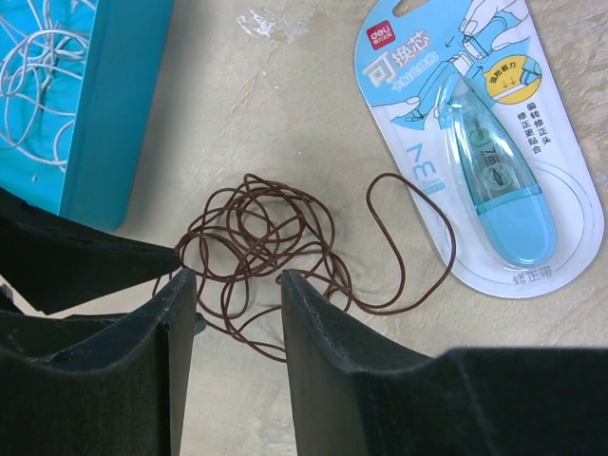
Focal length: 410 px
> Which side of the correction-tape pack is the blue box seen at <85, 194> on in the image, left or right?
left
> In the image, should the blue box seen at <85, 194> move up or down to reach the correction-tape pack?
up
